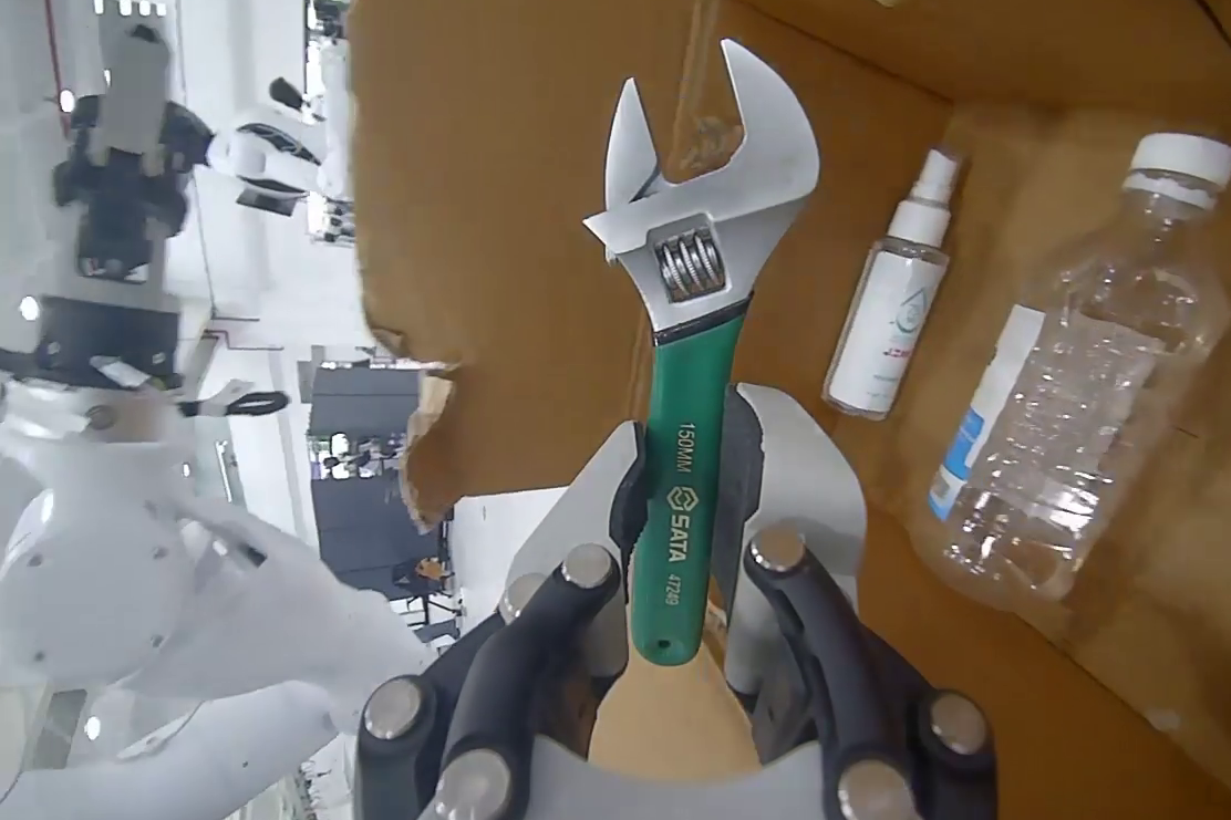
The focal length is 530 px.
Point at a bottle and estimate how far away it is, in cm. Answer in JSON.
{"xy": [1078, 390], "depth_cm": 18.4}
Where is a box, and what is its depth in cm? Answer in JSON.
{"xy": [1165, 730], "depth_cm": 19.7}
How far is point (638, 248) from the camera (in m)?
0.11
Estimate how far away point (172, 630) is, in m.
0.27
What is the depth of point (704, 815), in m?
0.06
